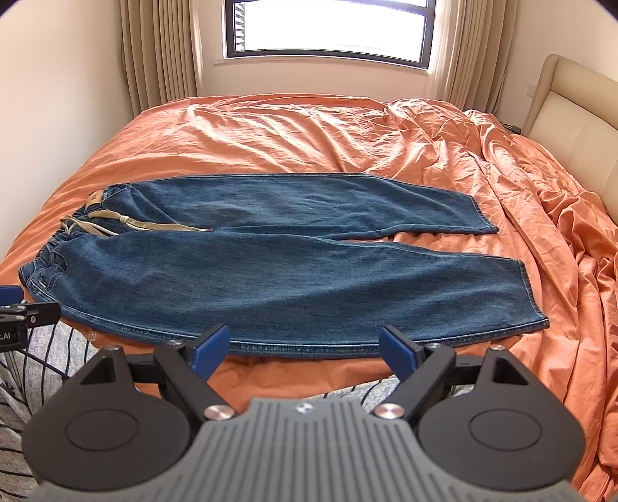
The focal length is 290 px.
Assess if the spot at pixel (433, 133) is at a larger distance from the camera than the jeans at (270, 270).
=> yes
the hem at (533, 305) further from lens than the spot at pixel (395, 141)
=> no
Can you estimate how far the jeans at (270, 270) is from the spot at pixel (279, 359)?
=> 0.15 m or so.
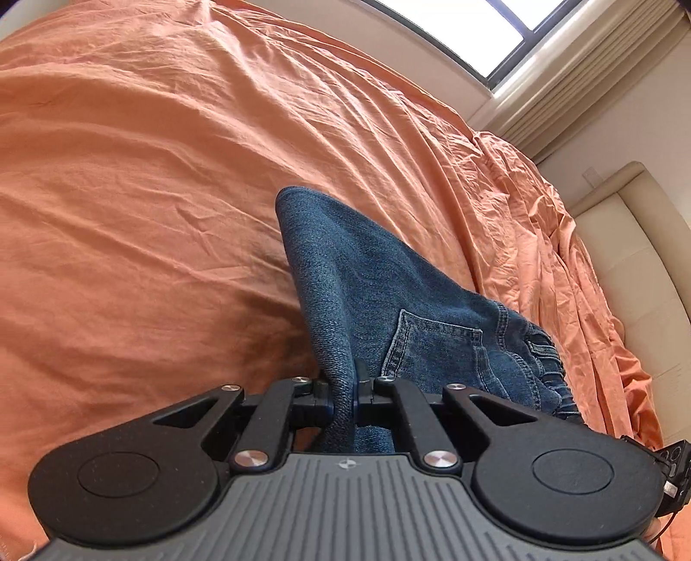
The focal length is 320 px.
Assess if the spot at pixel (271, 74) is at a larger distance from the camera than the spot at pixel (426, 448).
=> yes
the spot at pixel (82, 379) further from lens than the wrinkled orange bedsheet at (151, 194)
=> no
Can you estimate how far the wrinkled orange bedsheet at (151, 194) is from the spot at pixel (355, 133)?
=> 0.33 m or so.
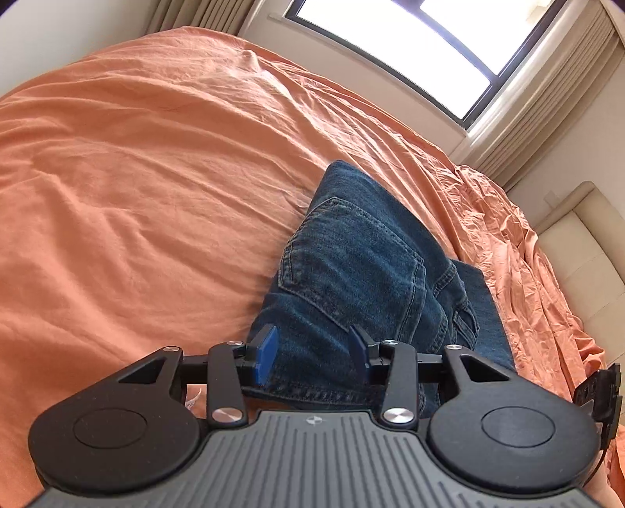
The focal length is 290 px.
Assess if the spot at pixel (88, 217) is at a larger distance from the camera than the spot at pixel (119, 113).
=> no
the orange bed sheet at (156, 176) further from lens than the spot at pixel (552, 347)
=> no
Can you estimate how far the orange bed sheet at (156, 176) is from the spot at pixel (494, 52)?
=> 2.27 m or so.
